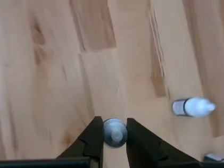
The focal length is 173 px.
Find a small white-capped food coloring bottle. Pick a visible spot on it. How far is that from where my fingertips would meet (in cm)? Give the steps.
Where the fingertips would meet: at (119, 127), depth ≈ 11.0 cm
Small white-capped food coloring bottle: at (115, 132), depth ≈ 9.3 cm
Ahead = object depth − fingertip depth = 9.3 − 11.0 = -1.7 cm
Right of the fingertips ≈ -0.4 cm
Down from the fingertips ≈ 0.0 cm
Total distance = √(ahead² + right² + down²) = √((-1.7)² + (-0.4)² + 0.0²) = 1.7 cm
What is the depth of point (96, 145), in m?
0.069
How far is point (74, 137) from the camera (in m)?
0.178
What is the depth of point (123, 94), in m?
0.186
